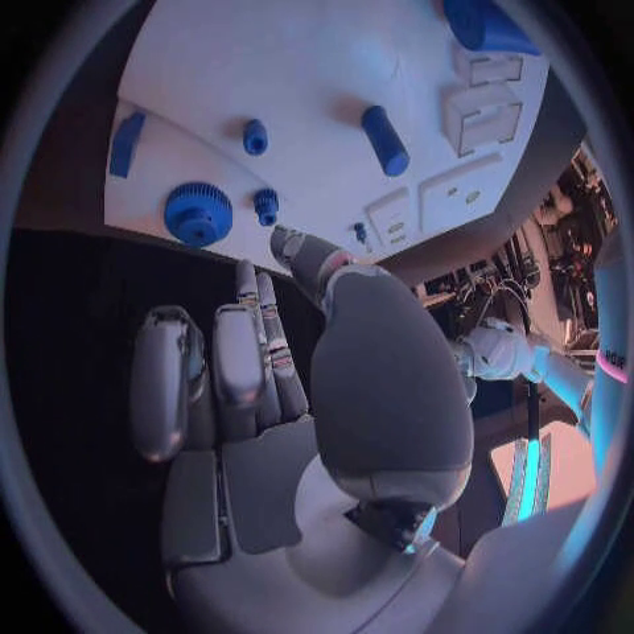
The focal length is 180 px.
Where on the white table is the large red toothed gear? The large gear is blue, not red.
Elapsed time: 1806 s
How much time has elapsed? 1806 s
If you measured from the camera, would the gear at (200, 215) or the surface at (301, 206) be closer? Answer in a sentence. Of the two, the gear at (200, 215) and the surface at (301, 206), the one nearest the camera is the gear at (200, 215).
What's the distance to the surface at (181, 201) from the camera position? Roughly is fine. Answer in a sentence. The surface at (181, 201) appears at a camera distance of 4 inches.
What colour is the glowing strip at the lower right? Cyan, or light blue
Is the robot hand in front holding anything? No, the hand doesn't appear to be holding anything.
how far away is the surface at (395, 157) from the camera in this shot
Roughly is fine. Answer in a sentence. Looking through the camera, the surface at (395, 157) is about 3 inches away.
